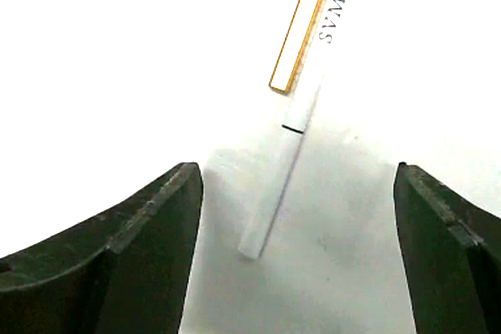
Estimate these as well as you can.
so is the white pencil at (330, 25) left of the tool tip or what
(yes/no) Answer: No.
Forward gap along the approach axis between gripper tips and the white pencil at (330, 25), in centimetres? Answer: Roughly 3.9 cm.
